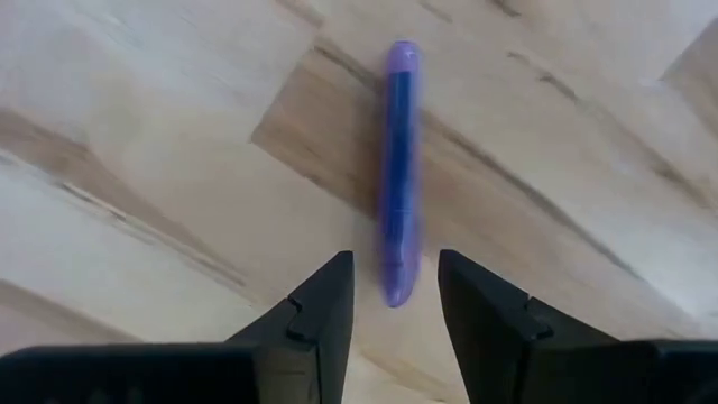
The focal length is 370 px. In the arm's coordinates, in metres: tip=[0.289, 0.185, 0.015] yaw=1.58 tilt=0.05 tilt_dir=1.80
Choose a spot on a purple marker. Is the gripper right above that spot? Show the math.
Purple marker: at (398, 168)
Where the gripper would land: (392, 239)
Gap right in the image ≈ 0.001 m
Gap up in the image ≈ 0.024 m
Image right, in the arm's axes = (cos(yaw), sin(yaw)) = (cos(1.58), sin(1.58)) = (-0.009, 1.000)
Image up, in the arm's axes = (-sin(yaw), cos(yaw)) = (-1.000, -0.009)
Move = gap right × image right + gap up × image up = 0.001 × (-0.009, 1.000) + 0.024 × (-1.000, -0.009) = (-0.024, 0.001) m
New position = tip + move = (0.289, 0.185) + (-0.024, 0.001) = (0.265, 0.186) m
Distance to move = √((-0.024)² + 0.001²) = 0.024 m
Lined up (within 0.02 m)? 0.024 ≥ 0.02, so no
